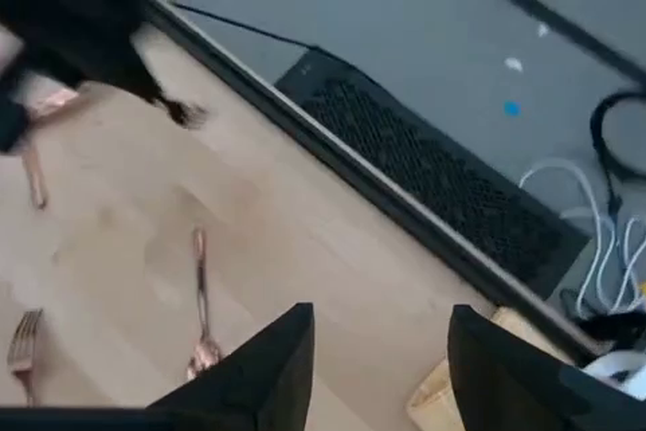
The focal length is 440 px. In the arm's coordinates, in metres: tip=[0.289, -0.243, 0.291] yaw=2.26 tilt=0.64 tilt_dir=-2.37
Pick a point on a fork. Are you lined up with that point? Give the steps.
Fork: pixel (23, 344)
Spot straight below the gripper: (371, 355)
Gap right in the image ~ -0.325 m
Gap up in the image ~ 0.010 m
Image right, in the arm's axes = (cos(yaw), sin(yaw)) = (cos(2.26), sin(2.26)) = (-0.636, 0.772)
Image up, in the arm's axes = (-sin(yaw), cos(yaw)) = (-0.772, -0.636)
Move = gap right * image right + gap up * image up = -0.325 * (-0.636, 0.772) + 0.010 * (-0.772, -0.636) = (0.199, -0.257) m
Goal = tip + move = (0.289, -0.243) + (0.199, -0.257) = (0.488, -0.500) m
Distance to move = sqrt(0.199**2 + (-0.257)**2) = 0.325 m
Lined up (within 0.02 m)? 0.325 >= 0.02, so no
